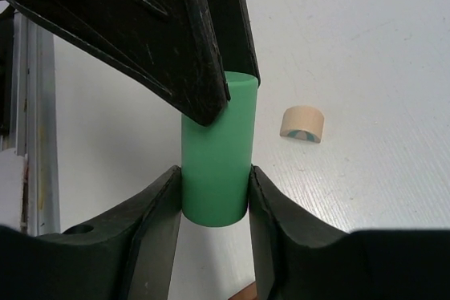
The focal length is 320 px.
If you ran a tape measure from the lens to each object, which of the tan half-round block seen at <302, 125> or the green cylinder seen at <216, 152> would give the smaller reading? the green cylinder
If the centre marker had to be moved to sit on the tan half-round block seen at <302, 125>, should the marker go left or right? right
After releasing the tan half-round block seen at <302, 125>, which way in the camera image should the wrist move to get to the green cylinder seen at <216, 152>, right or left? left
